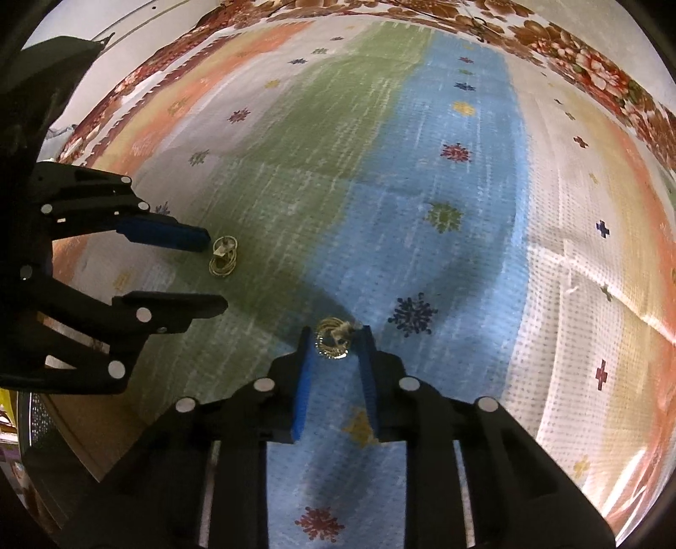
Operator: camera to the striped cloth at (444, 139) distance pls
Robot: 16.1 centimeters
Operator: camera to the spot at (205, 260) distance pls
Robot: 14.5 centimeters
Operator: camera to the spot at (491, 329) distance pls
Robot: 11.2 centimeters
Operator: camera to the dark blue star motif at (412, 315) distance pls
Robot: 12.0 centimeters
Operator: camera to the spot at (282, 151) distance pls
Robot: 17.1 centimeters
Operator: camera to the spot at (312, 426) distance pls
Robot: 10.5 centimeters
